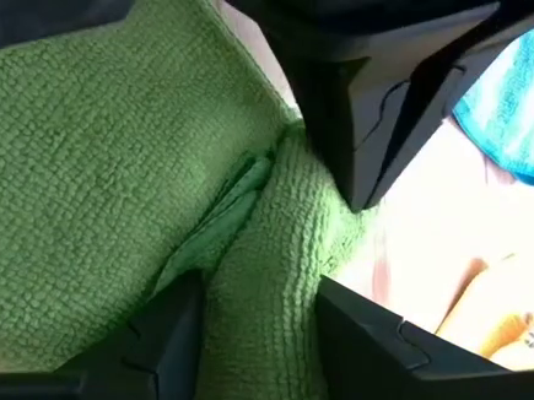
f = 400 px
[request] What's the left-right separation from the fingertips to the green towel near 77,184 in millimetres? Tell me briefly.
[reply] Roughly 42 mm left for the green towel near 77,184.
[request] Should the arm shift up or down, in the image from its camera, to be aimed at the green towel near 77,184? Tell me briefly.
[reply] Up, in the camera frame.
